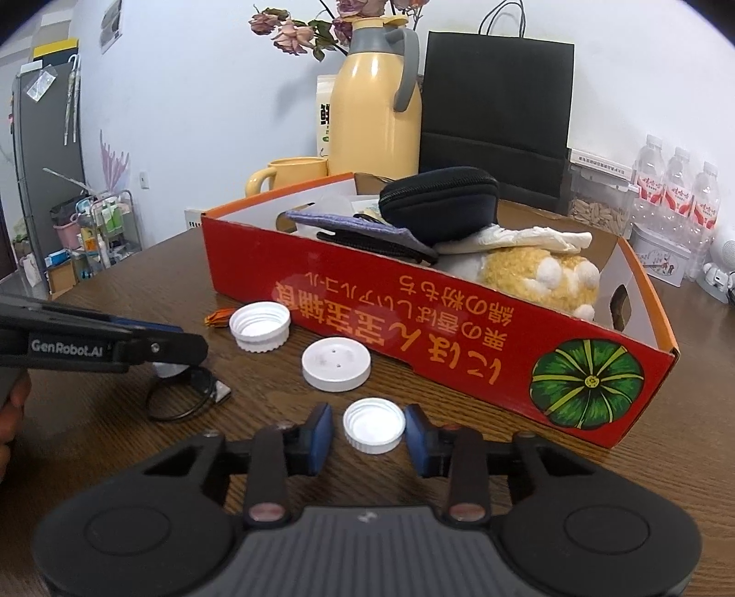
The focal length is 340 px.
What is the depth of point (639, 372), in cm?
12.1
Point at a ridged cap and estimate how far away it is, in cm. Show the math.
Position in the image: (374, 425)
Edges: (374, 397), (374, 454)
Span in pixels = 454 - 397 = 57 px
Physical span ~ 2.7 cm
Distance = focal length * physical span / span in pixels = 340 * 2.7 / 57 = 16.1 cm
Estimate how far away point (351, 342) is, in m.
0.209
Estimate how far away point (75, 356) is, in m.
0.099
